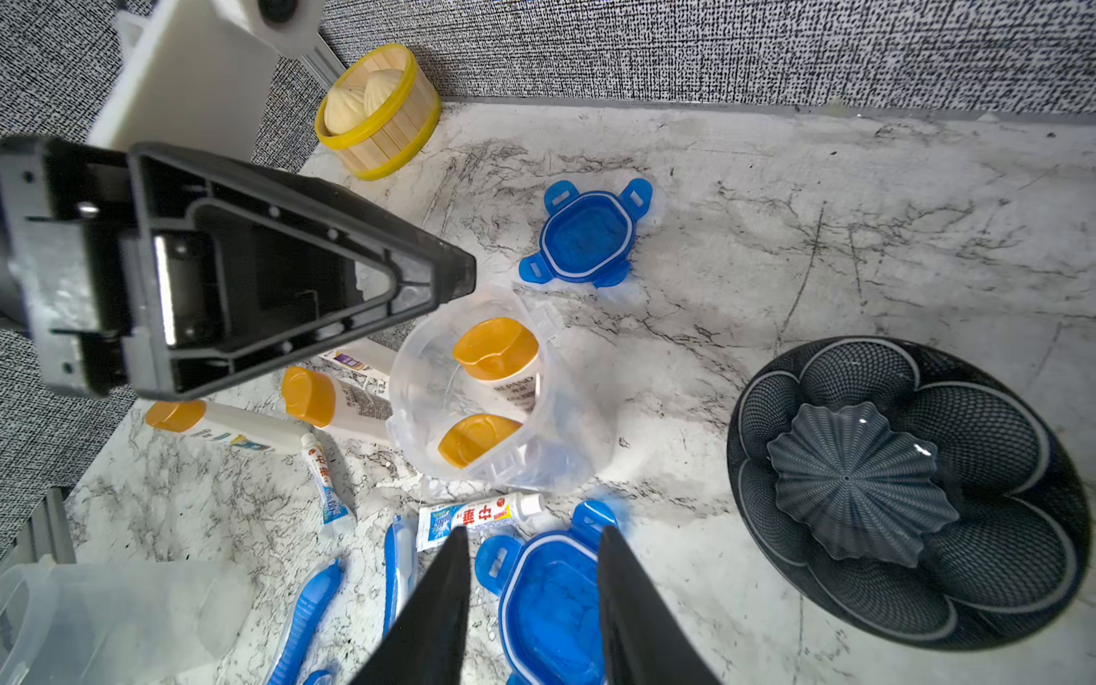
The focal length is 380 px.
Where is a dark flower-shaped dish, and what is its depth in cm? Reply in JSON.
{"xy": [901, 486], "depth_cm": 18.8}
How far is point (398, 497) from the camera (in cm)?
32.1
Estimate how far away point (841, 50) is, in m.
0.282
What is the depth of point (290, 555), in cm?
34.1
